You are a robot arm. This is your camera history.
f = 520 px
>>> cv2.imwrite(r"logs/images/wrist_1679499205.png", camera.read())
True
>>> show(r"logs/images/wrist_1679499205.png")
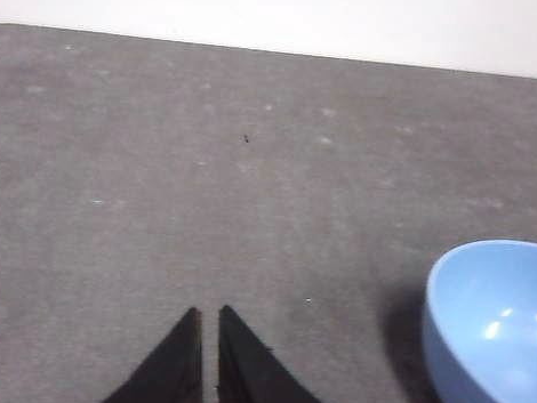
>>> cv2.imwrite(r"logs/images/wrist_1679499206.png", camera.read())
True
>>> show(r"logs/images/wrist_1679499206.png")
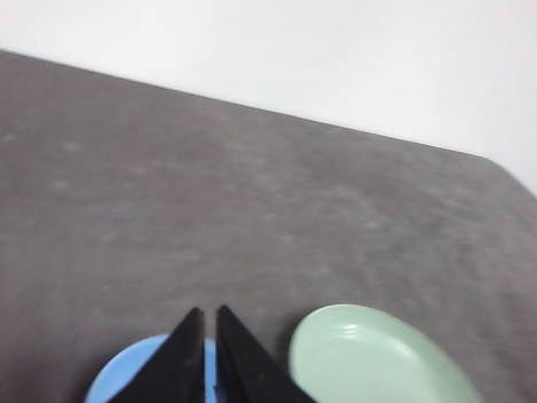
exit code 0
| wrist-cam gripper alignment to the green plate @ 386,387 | 161 mm to the right, then 260 mm down |
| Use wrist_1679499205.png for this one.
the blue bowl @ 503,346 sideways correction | 159 mm to the right |
